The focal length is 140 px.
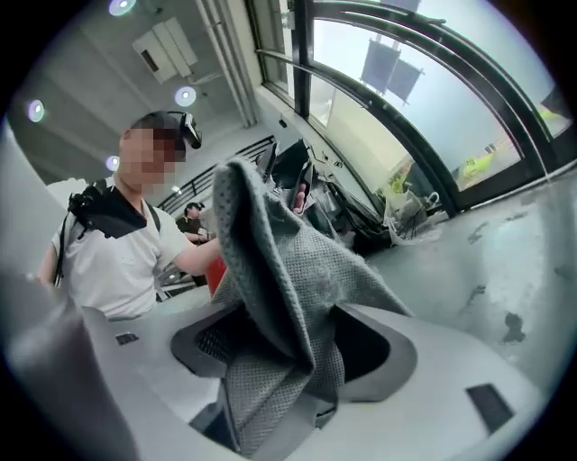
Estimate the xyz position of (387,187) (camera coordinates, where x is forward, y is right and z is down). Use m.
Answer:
(1.477, 1.259, -0.584)

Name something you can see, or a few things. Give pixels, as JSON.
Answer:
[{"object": "cloth bag", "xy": [288, 297]}]

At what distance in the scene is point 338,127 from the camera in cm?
153.1

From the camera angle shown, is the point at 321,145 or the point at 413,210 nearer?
the point at 413,210

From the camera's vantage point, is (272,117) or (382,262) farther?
(272,117)

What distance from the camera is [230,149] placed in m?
3.16

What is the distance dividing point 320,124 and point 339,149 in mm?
569

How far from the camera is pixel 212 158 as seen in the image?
314.3 centimetres

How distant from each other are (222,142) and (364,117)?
3.66 meters

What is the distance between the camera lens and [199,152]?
3193mm

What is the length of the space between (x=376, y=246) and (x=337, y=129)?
1626 millimetres

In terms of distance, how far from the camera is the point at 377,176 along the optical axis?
4.751 ft

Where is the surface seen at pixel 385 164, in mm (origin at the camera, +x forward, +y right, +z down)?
(1247, 1085, -775)

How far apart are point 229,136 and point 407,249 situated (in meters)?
4.56

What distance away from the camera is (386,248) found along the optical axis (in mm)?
1194

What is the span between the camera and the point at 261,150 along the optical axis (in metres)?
3.12

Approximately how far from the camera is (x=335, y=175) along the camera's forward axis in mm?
1745

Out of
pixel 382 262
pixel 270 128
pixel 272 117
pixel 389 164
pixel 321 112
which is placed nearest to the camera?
pixel 382 262
